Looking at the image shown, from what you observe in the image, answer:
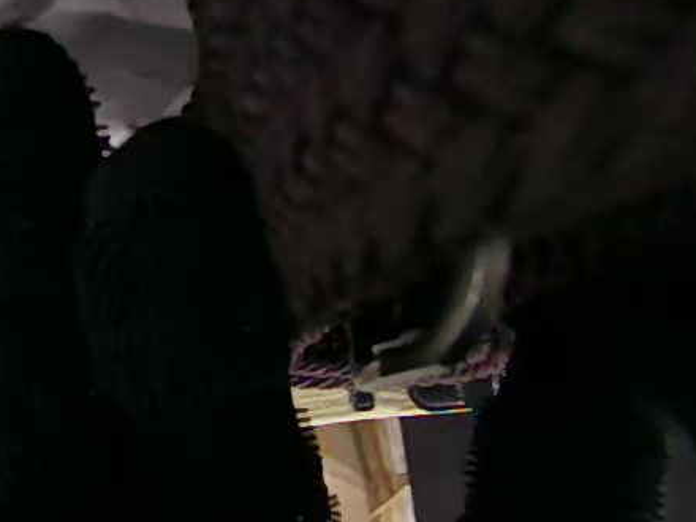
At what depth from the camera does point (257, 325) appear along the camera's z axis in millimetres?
80

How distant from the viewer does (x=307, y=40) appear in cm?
7.3

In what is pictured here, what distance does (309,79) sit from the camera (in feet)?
0.244

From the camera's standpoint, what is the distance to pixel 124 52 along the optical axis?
0.322 ft

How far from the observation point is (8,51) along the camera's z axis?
0.082 metres

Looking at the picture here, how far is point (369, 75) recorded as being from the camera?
0.070 m

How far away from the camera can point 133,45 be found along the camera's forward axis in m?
0.097

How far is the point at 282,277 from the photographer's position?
0.082m
